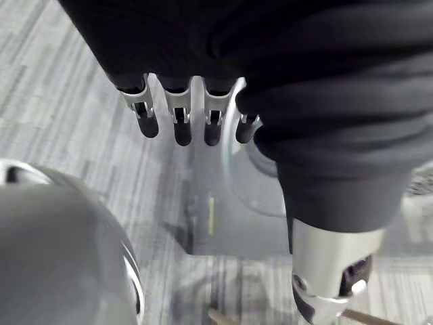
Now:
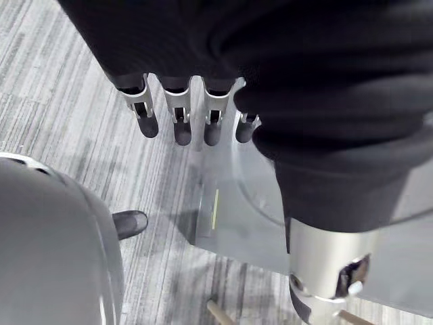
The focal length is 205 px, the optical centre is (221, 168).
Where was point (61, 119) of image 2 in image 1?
[62, 142]
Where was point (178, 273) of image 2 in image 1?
[178, 283]
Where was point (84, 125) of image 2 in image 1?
[83, 147]
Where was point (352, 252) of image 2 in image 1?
on the gripper
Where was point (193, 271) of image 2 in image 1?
[192, 280]
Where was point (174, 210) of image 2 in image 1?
[170, 220]
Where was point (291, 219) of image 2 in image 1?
on the gripper
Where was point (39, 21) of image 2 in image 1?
[39, 55]
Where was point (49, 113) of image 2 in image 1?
[49, 137]
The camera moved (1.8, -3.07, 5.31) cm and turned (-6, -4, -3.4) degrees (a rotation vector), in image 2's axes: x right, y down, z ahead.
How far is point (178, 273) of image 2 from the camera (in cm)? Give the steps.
Match in image 1: (178, 283)
Lens distortion: small
Corrected for the turn = (178, 283) rotated by (6, 4, 3.4) degrees = (189, 253)
Disparity in y = 253 - 273 = -20 px
Pixels from centre = 253 - 168 = 85 px
Depth = (focal length × move down - pixels from centre × move ahead) / disparity = (205 × (-3.07) - 85 × 5.31) / (-20) = (-629.35 - 451.35) / (-20) = -1080.7 / (-20) = 54.0 cm
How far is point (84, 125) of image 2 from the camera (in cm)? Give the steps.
Match in image 1: (83, 147)
Lens distortion: small
Corrected for the turn = (83, 147) rotated by (6, 4, 3.4) degrees = (103, 119)
Disparity in x = 103 - 84 = 19 px
Pixels from centre = 103 - 221 = -118 px
Depth = (focal length × move right - pixels from centre × move ahead) / disparity = (205 × 1.8 - (-118) × 5.31) / 19 = (369 - (-626.58)) / 19 = 995.58 / 19 = 52.4 cm
